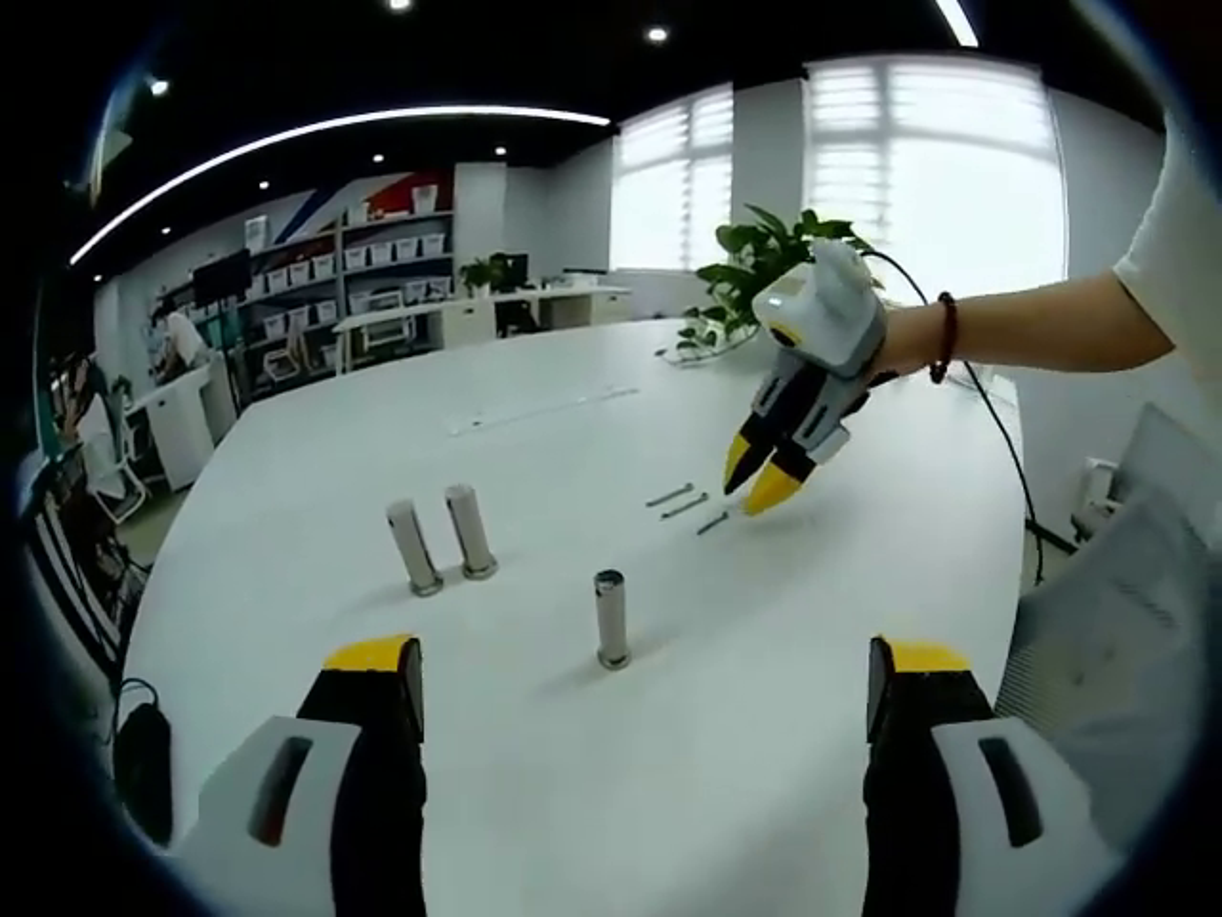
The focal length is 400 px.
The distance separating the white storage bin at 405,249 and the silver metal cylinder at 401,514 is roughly 519 centimeters.
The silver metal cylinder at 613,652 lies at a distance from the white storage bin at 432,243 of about 533 centimeters.
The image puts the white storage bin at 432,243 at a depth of 394 centimeters.
